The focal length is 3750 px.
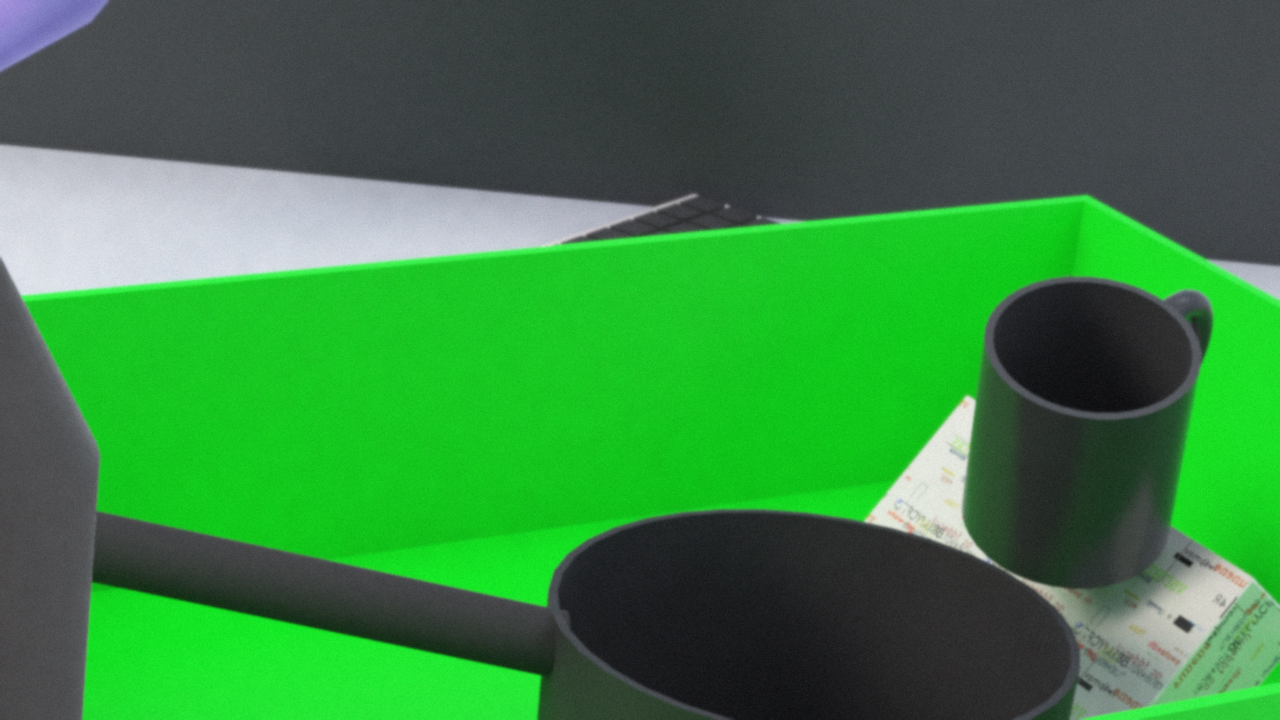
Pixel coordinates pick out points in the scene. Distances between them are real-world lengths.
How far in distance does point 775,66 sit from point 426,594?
0.72 metres

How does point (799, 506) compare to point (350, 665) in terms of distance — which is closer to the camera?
point (350, 665)

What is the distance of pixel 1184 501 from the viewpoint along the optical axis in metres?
1.51

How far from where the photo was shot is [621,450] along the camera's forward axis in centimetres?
147.1

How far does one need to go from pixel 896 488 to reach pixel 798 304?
122 millimetres

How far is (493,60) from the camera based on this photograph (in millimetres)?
1823

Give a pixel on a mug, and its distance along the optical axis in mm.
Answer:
(1074, 465), 1245 mm

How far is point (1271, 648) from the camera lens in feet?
4.23

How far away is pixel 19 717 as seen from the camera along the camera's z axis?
893 mm

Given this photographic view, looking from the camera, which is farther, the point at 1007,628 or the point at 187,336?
the point at 187,336

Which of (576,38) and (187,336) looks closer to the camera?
(187,336)

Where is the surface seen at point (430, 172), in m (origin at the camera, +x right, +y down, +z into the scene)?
(-0.103, -0.092, 1.843)

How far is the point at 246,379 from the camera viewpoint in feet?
4.49

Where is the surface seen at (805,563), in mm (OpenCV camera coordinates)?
(56, 69, 1271)

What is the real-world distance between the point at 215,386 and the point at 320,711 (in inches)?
5.34

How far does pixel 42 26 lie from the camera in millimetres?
1513

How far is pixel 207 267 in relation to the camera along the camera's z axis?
1.70 meters

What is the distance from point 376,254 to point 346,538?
348mm
